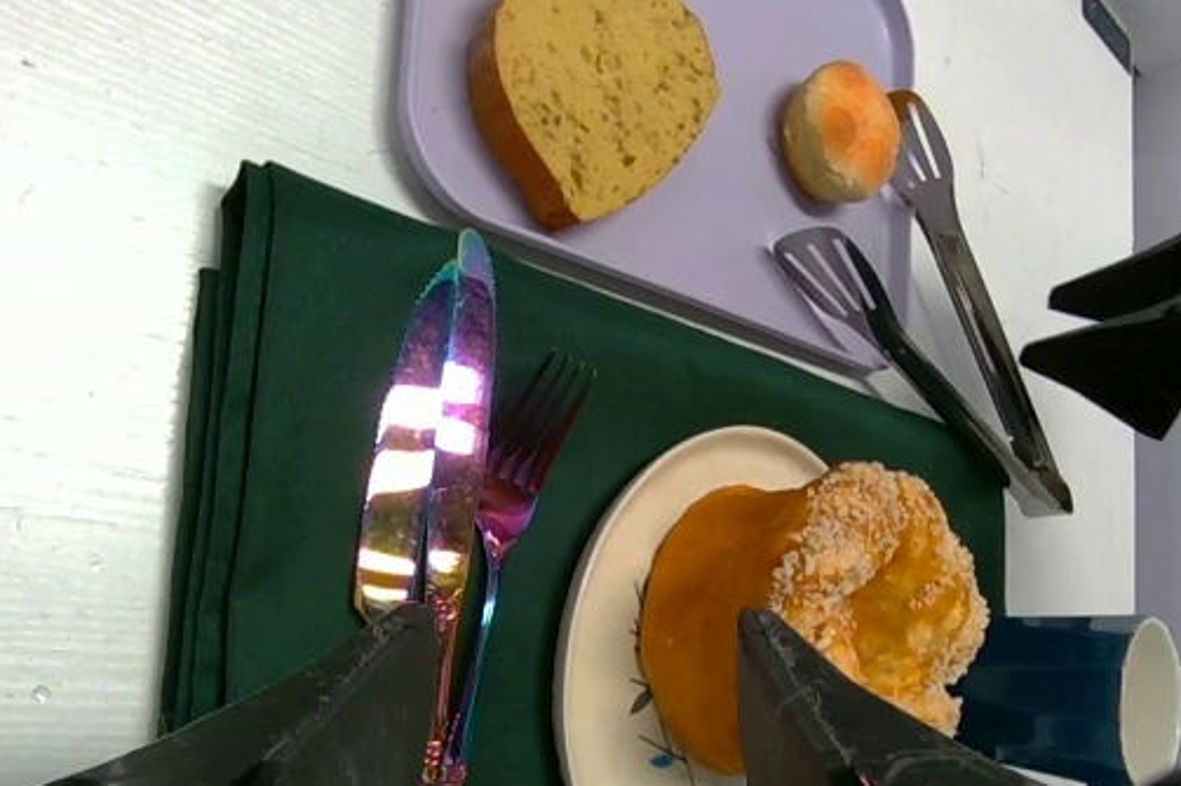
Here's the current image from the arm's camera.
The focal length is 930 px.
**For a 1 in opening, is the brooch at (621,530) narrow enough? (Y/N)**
I don't see a brooch.

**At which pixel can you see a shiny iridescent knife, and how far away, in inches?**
(421,458), 11.5 in

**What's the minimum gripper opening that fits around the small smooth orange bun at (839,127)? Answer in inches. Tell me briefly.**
I'd put it at 2.3 in.

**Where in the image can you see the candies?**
I don't see the candies anywhere in the frame.

